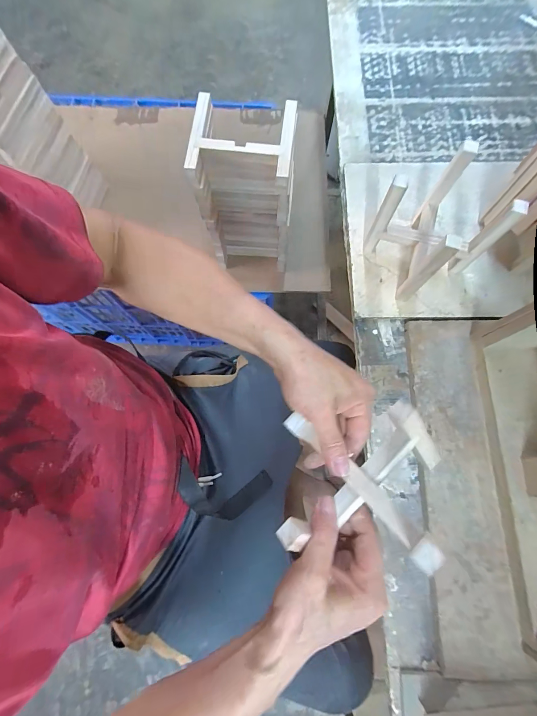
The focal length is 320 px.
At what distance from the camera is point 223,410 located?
1.707ft

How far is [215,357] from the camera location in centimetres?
51.5

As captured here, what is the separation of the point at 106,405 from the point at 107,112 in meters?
1.000

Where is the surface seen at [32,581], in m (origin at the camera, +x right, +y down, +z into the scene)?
(-0.129, 0.122, 0.176)

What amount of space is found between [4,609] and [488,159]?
0.835 meters

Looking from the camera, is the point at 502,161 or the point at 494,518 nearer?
the point at 494,518

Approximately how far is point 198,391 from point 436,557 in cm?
36.0

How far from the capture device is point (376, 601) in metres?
0.259

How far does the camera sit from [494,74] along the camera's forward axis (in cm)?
63.1

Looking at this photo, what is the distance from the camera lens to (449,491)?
0.432m

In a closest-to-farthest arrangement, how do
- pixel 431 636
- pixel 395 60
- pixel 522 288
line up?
pixel 431 636, pixel 522 288, pixel 395 60

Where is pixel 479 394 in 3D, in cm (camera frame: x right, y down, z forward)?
(30.5, 5.2, 46.3)

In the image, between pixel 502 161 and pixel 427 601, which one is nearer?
pixel 427 601

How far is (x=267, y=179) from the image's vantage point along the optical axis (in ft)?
1.763

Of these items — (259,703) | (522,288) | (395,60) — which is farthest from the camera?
(395,60)

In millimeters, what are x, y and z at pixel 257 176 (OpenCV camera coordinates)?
(-18, -302, 535)

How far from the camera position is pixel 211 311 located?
0.320 meters

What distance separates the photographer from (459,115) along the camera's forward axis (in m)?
0.608

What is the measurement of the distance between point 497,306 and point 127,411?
1.757 ft

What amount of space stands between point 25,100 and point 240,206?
1.301ft

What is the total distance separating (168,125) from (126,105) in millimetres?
133

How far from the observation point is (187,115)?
87.8cm

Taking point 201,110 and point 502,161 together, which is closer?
point 201,110
